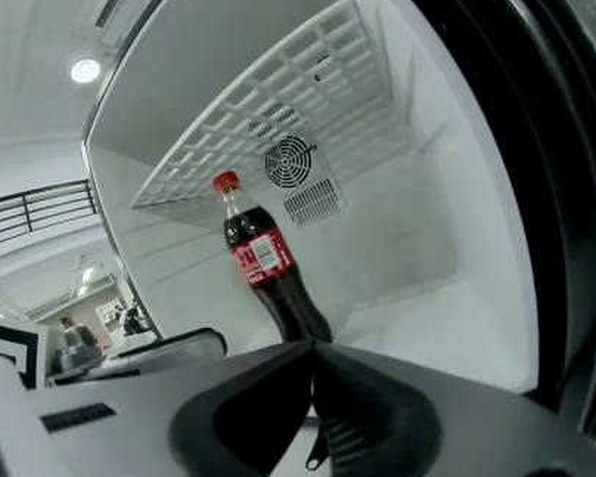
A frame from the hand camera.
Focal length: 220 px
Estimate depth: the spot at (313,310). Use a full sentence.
The estimated depth of the spot at (313,310) from the camera is 25.9 cm.
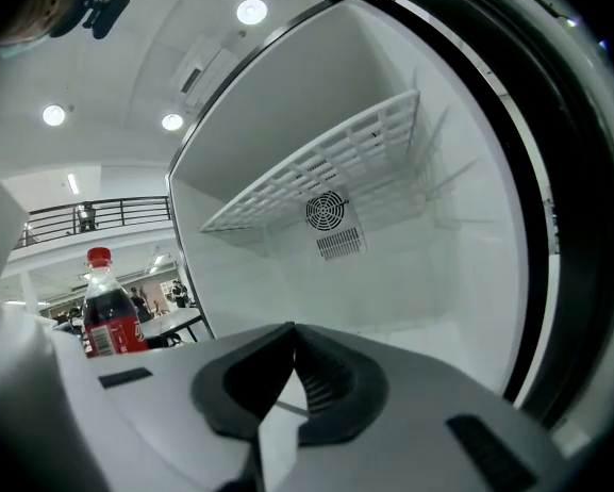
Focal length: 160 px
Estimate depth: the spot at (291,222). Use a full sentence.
The estimated depth of the spot at (291,222) from the camera is 37.4 cm.
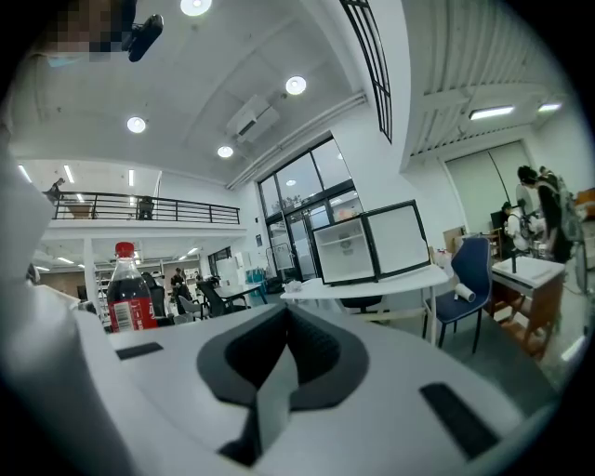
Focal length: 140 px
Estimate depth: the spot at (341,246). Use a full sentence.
The estimated depth of the spot at (341,246) from the camera is 127.6 cm.
